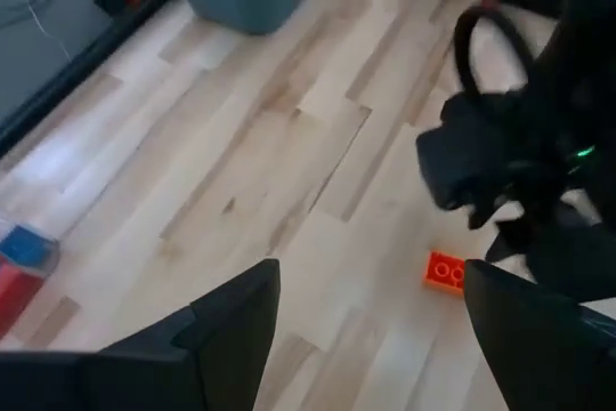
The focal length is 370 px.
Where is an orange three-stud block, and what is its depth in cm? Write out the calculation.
Position in the image: (444, 272)
Edge pixels: (442, 289), (452, 257)
Size in pixels = √((452 - 442)² + (289 - 257)²) = 34 px
Actual size ≈ 3.5 cm
Distance from the camera = focal length × actual size / size in pixels = 370 × 3.5 / 34 = 38.1 cm
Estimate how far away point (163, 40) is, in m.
0.524
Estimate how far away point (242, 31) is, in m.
0.530
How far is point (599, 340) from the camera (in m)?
0.060
